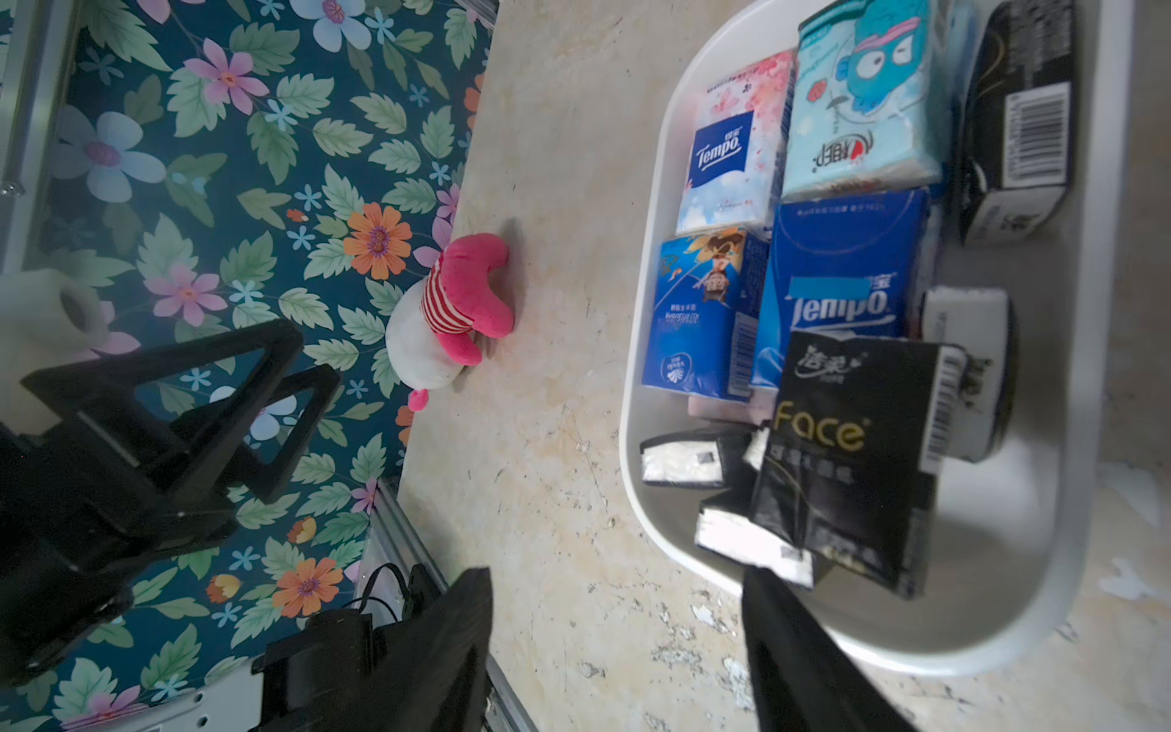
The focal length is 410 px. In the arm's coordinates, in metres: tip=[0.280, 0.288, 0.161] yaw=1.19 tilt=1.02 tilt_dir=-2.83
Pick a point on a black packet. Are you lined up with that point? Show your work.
Black packet: pixel (868, 394)
Where the gripper would land, going straight down: (764, 549)
Error right in the image ~ 0.044 m
Error up in the image ~ 0.046 m
Image right, in the arm's axes = (cos(yaw), sin(yaw)) = (cos(1.19), sin(1.19)) = (0.372, 0.928)
Image up, in the arm's axes = (-sin(yaw), cos(yaw)) = (-0.928, 0.372)
Move = error right * image right + error up * image up = 0.044 * (0.372, 0.928) + 0.046 * (-0.928, 0.372) = (-0.026, 0.058) m
Target = tip + move = (0.280, 0.288) + (-0.026, 0.058) = (0.254, 0.346) m
Distance to move = sqrt((-0.026)**2 + 0.058**2) = 0.064 m
Lined up (within 0.02 m)? 0.064 >= 0.02, so no
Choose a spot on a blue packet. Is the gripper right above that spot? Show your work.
Blue packet: pixel (709, 285)
Where the gripper would land, going straight down: (764, 549)
Error right in the image ~ -0.015 m
Error up in the image ~ 0.103 m
Image right, in the arm's axes = (cos(yaw), sin(yaw)) = (cos(1.19), sin(1.19)) = (0.372, 0.928)
Image up, in the arm's axes = (-sin(yaw), cos(yaw)) = (-0.928, 0.372)
Move = error right * image right + error up * image up = -0.015 * (0.372, 0.928) + 0.103 * (-0.928, 0.372) = (-0.101, 0.024) m
Target = tip + move = (0.280, 0.288) + (-0.101, 0.024) = (0.179, 0.312) m
Distance to move = sqrt((-0.101)**2 + 0.024**2) = 0.104 m
Lined up (within 0.02 m)? 0.104 >= 0.02, so no
